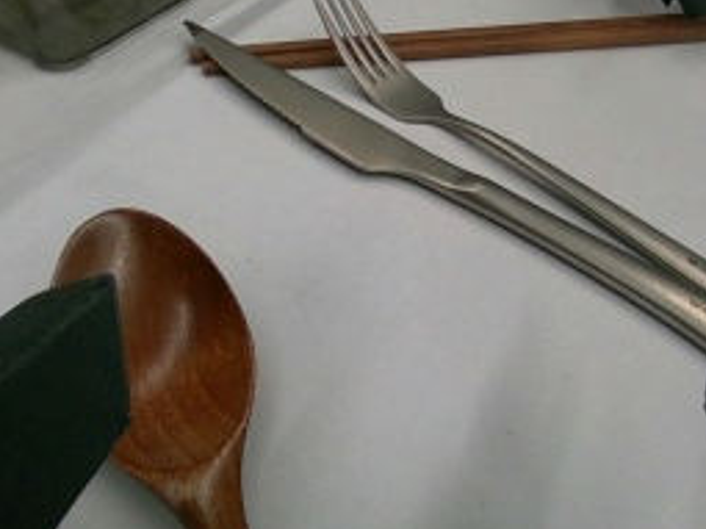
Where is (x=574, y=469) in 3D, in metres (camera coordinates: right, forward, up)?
(0.051, 0.138, -0.047)

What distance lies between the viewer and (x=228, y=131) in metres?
0.200

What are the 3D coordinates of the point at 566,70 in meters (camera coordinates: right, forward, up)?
(0.088, 0.245, 0.080)

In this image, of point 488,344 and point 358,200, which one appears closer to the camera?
point 488,344

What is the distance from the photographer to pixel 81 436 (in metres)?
0.074

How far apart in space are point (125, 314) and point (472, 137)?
12.8 centimetres

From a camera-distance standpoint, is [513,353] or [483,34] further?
[483,34]

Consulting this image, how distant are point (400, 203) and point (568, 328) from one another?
0.062 m

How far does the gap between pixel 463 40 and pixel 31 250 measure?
0.582 ft

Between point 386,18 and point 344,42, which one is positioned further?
point 386,18

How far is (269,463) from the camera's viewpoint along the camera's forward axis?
0.132 m

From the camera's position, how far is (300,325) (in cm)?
15.5

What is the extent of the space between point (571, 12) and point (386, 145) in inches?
5.77

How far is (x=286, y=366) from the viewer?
5.80 inches

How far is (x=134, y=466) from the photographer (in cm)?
11.8

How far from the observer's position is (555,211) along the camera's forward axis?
19.1 centimetres

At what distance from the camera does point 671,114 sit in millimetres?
233
